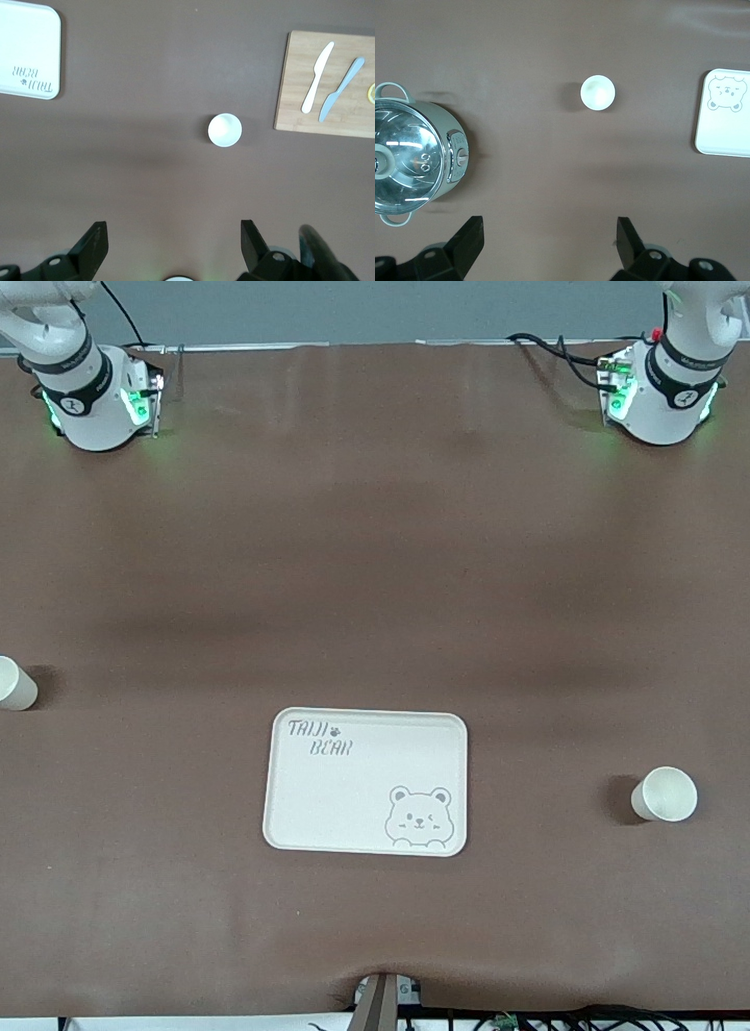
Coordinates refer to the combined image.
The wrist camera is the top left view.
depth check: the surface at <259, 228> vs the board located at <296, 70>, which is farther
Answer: the surface at <259, 228>
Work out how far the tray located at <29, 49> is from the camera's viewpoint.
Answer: about 57cm
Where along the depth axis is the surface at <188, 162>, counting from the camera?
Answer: about 62cm
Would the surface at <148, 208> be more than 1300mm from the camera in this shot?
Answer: nope
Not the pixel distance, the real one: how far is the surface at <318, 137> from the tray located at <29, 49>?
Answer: about 78cm
